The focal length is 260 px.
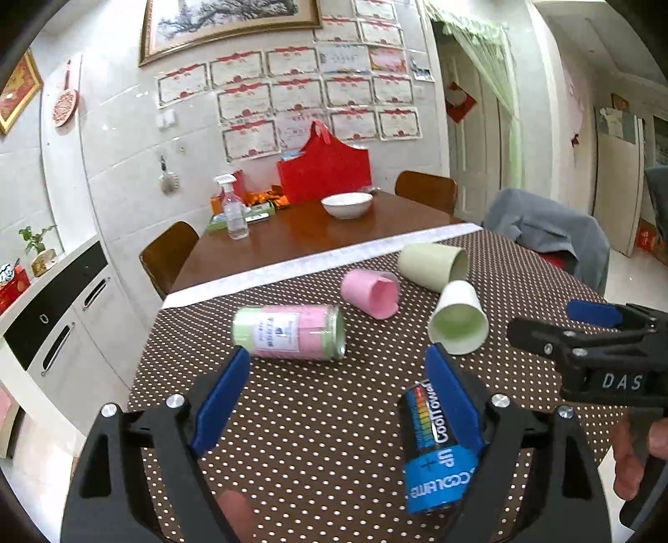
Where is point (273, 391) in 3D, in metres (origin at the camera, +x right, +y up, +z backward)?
(-0.073, -0.131, -0.276)

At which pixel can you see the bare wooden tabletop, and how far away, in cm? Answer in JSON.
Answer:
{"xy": [301, 238], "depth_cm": 70.4}

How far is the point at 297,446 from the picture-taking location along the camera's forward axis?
212 millimetres

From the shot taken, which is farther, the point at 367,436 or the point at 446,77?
the point at 446,77

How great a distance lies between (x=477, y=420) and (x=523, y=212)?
886 millimetres

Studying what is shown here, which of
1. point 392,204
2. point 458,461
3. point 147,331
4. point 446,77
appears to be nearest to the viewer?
point 458,461

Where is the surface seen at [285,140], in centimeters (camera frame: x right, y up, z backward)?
(-24.9, 68.8, -112.3)

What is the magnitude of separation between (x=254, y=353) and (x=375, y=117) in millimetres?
1363

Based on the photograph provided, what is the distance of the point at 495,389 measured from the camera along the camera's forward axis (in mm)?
227

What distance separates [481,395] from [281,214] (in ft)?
3.223

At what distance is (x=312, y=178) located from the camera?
3.499ft

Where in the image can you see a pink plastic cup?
(370,292)

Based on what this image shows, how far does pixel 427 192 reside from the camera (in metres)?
1.037

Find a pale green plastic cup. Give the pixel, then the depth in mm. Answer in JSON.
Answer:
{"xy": [432, 265], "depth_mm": 370}

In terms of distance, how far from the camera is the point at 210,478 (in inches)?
6.92

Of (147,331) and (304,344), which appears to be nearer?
(304,344)

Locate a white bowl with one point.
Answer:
[346,205]

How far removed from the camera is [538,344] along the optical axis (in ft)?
0.327

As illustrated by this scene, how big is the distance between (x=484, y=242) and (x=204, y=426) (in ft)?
2.096

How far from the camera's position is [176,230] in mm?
865

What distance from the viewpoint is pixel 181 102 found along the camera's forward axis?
85.6 cm

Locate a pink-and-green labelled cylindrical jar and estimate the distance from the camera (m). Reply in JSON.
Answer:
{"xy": [289, 331], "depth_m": 0.281}
